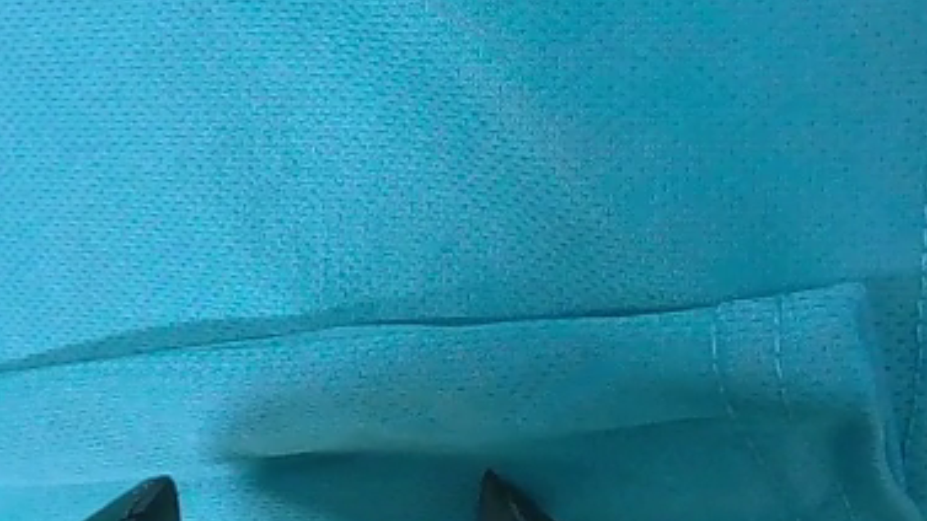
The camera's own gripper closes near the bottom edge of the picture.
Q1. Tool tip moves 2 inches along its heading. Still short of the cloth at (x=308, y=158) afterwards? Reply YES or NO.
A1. NO

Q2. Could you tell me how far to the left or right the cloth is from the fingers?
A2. 0.1 inches left

